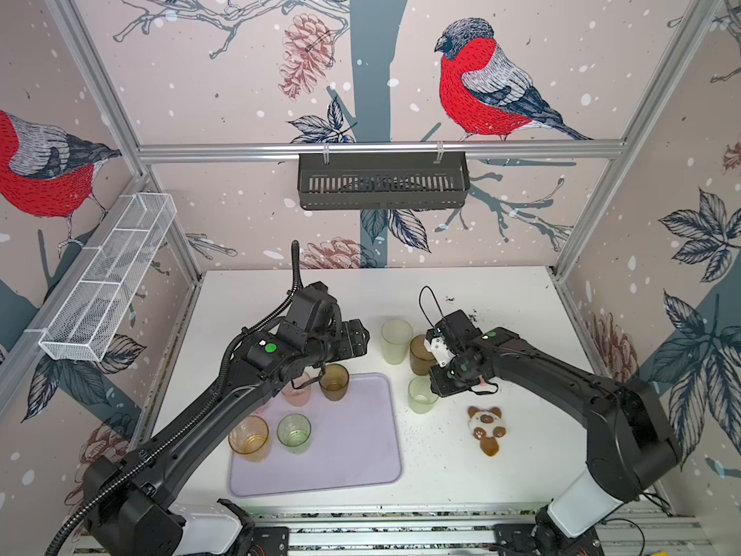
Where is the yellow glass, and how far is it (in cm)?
(248, 436), 87.7 cm
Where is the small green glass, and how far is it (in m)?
(293, 430), 0.885 m
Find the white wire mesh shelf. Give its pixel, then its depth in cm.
(74, 338), 69.4 cm
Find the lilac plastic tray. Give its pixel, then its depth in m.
(355, 439), 0.886 m
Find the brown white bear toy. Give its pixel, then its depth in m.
(487, 425), 0.876 m
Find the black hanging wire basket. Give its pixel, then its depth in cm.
(440, 181), 95.2 cm
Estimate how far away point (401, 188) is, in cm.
106.4
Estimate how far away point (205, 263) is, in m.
1.237
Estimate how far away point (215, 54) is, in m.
0.812
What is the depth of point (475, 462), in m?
0.858
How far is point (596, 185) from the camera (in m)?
1.029
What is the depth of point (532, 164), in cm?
99.4
